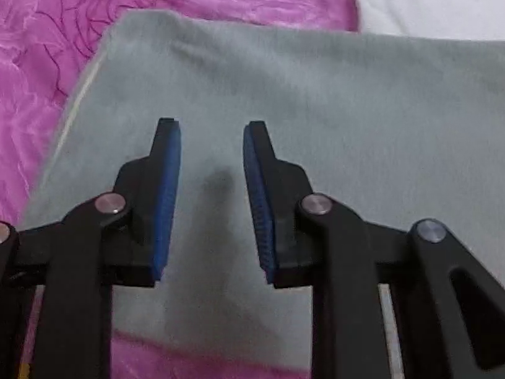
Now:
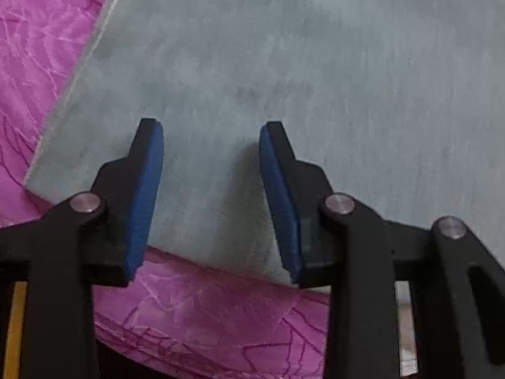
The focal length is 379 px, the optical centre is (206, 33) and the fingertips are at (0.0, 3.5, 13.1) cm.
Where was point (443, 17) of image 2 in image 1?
[417, 84]
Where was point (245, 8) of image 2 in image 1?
[212, 94]
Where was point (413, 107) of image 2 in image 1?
[385, 180]
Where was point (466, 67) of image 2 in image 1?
[440, 135]
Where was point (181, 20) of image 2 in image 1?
[149, 110]
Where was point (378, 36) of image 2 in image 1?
[349, 112]
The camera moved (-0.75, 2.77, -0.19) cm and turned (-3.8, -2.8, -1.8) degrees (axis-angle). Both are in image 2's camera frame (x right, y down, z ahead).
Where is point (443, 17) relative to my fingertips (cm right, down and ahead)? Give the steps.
In image 1: (417, 84)
Lens distortion: too large to triangulate
Estimated depth ~ 17.3 cm
Right of the camera ~ 12.6 cm
Down from the camera ~ -0.9 cm
Offset = (right, down, depth) - fingertips = (12.6, -0.9, 17.3) - (0.0, 3.5, 13.1) = (12.6, -4.4, 4.2) cm
Between the fingers? no
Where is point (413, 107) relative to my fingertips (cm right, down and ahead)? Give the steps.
In image 1: (385, 180)
Lens distortion: too large to triangulate
Estimated depth ~ 14.6 cm
Right of the camera ~ 9.0 cm
Down from the camera ~ 3.2 cm
Offset = (right, down, depth) - fingertips = (9.0, 3.2, 14.6) - (0.0, 3.5, 13.1) = (9.0, -0.3, 1.5) cm
Between the fingers? no
